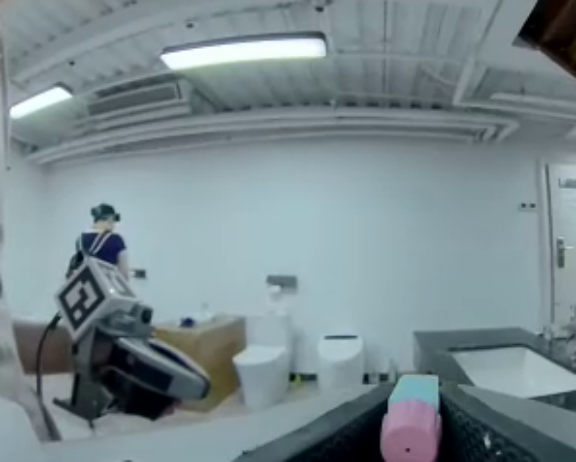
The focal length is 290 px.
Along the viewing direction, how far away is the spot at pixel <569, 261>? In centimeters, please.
~205.6 cm.
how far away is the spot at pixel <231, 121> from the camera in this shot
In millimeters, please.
~2898 mm.
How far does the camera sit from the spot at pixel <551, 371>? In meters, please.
~0.545 m.
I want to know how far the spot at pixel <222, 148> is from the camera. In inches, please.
~133.0 in.
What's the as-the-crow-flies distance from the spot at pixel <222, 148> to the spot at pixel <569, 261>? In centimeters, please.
~399.1 cm.
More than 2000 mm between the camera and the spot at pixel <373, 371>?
Yes.
